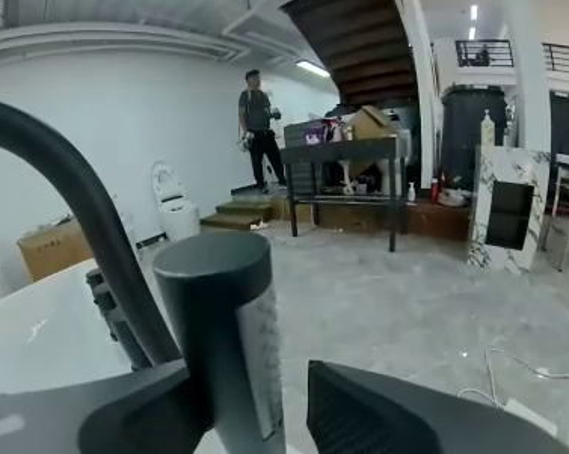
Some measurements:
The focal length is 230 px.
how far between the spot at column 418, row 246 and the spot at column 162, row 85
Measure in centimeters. The distance is about 359.6 centimeters.
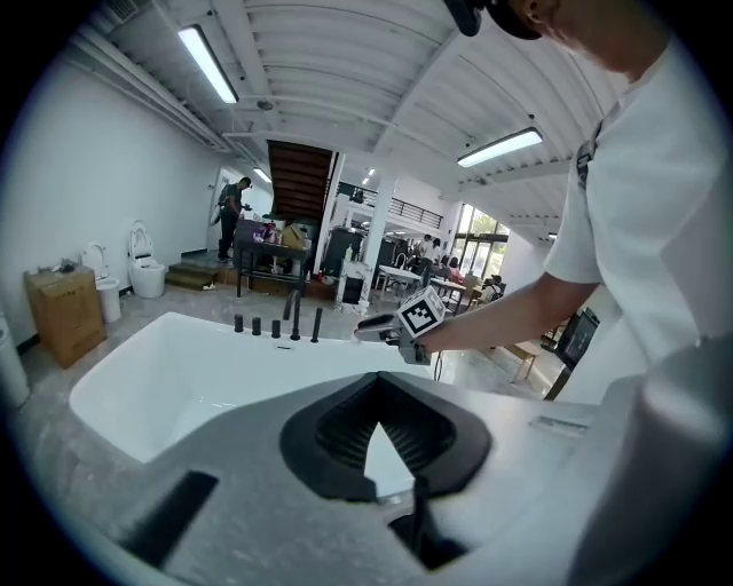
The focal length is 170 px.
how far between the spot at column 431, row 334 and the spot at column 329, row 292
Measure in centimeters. The distance is about 288.7 centimeters.
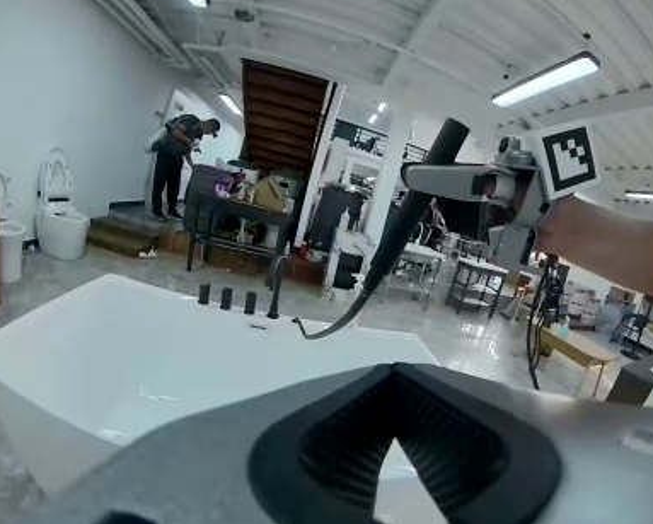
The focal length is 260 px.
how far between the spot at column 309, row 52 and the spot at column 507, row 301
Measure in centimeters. The distance is about 509.9 centimeters.
